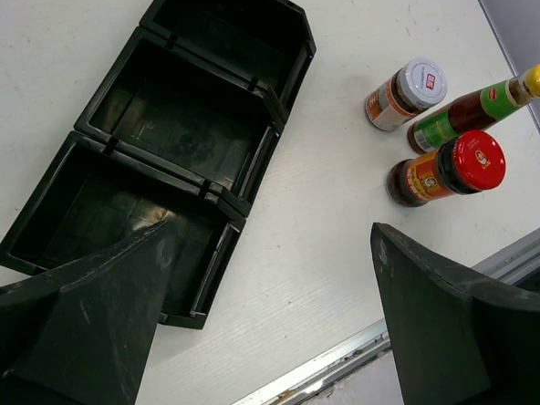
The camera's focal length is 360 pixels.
Input: would 10 centimetres of forward travel leave the gripper short of the tray @ <156, 122>
True or false?
Output: true
Input: For the tray @ <156, 122>, what's the left/right correction for the gripper? In centimeters, please.
Output: left 14.2 centimetres
